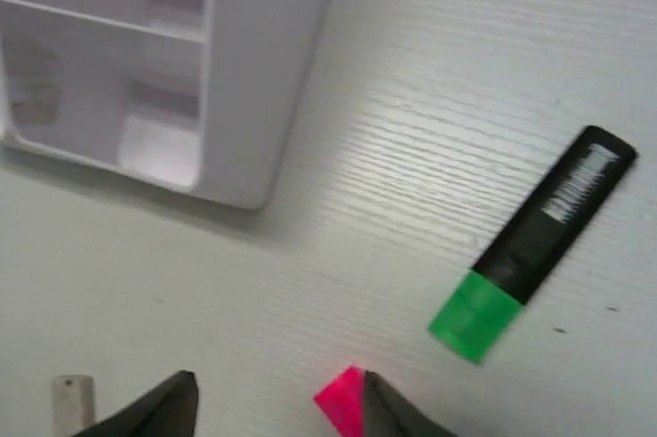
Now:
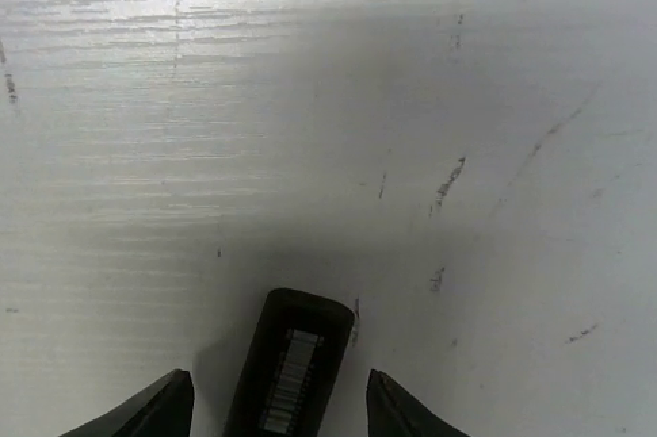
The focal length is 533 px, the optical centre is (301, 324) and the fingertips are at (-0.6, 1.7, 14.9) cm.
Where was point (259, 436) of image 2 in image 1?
[539, 218]
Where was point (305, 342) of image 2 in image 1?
[602, 156]
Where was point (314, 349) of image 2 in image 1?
[607, 163]
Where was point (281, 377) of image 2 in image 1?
[575, 177]
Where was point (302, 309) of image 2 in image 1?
[607, 134]
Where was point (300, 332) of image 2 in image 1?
[601, 147]
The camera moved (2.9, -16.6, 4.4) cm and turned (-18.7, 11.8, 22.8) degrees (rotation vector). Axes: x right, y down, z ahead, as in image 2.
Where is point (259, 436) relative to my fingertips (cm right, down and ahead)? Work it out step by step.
Match in image 1: (539, 218)
Lens distortion: small
Without the rotation = (539, 218) rotated by (18.7, -11.8, -22.8) degrees = (345, -40)
Parallax in y = -40 - 436 = -476 px
Pixels from centre = -40 - 324 = -364 px
Depth = (focal length * move down - pixels from centre * move ahead) / parallax = (533 * (-16.6) - (-364) * 4.4) / (-476) = (-8847.8 - (-1601.6)) / (-476) = -7246.2 / (-476) = 15.2 cm
Right of the camera = (x - centre x) * depth / focal length = (259 - 301) * 15.2 / 533 = -1.2 cm
Down from the camera = (y - centre y) * depth / focal length = (436 - 324) * 15.2 / 533 = 3.2 cm
Offset = (right, down, depth) - fingertips = (-1.2, 3.2, 15.2) - (-0.6, 1.7, 14.9) = (-0.6, 1.5, 0.3) cm
Is that point where the fingertips would close? maybe
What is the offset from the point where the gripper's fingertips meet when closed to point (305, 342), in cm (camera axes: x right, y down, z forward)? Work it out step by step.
Match in image 1: (602, 156)
Lens distortion: small
Without the rotation = (602, 156) rotated by (18.7, -11.8, -22.8) degrees = (386, -140)
Parallax in y = -140 - 342 = -482 px
Pixels from centre = -140 - 324 = -464 px
Depth = (focal length * move down - pixels from centre * move ahead) / parallax = (533 * (-16.6) - (-464) * 4.4) / (-482) = (-8847.8 - (-2041.6)) / (-482) = -6806.2 / (-482) = 14.1 cm
Right of the camera = (x - centre x) * depth / focal length = (305 - 301) * 14.1 / 533 = 0.1 cm
Down from the camera = (y - centre y) * depth / focal length = (342 - 324) * 14.1 / 533 = 0.5 cm
Offset = (right, down, depth) - fingertips = (0.1, 0.5, 14.1) - (-0.6, 1.7, 14.9) = (0.7, -1.2, -0.8) cm
Is that point where the fingertips would close? maybe
